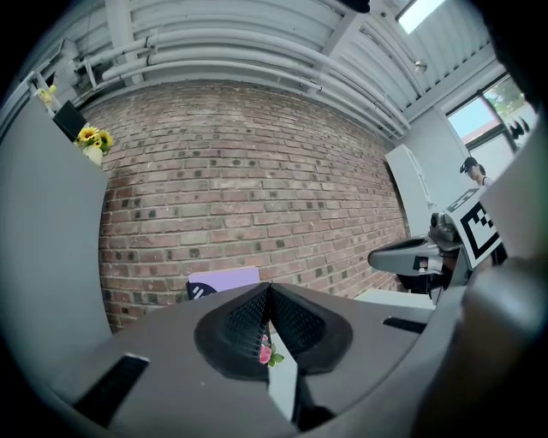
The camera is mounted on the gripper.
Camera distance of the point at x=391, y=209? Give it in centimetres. 102.2
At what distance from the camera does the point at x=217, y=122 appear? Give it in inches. 24.9
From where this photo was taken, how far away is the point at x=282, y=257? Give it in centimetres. 57.1
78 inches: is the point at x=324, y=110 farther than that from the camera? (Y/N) N
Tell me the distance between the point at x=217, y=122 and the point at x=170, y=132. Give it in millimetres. 279
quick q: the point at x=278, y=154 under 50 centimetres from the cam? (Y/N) N
